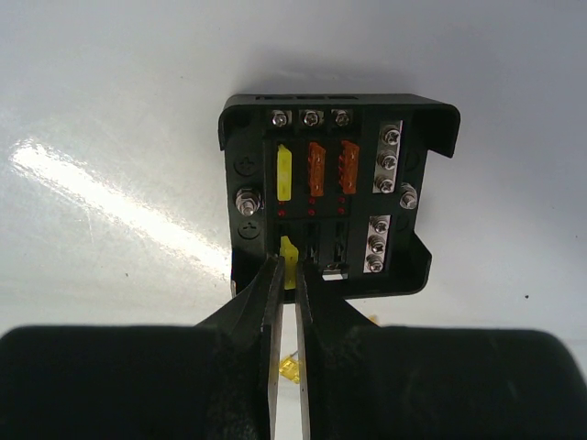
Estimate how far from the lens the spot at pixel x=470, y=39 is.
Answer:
15.1 centimetres
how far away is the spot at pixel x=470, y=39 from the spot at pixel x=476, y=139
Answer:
4.5 centimetres
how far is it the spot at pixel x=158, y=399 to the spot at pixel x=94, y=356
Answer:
0.7 centimetres
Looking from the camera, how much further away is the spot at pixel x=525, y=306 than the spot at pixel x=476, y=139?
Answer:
5.3 centimetres
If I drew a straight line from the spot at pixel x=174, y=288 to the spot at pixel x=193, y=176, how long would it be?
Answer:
6.3 centimetres
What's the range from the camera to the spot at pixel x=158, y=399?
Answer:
3.0 centimetres
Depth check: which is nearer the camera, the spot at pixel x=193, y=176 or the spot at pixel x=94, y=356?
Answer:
The spot at pixel x=94, y=356
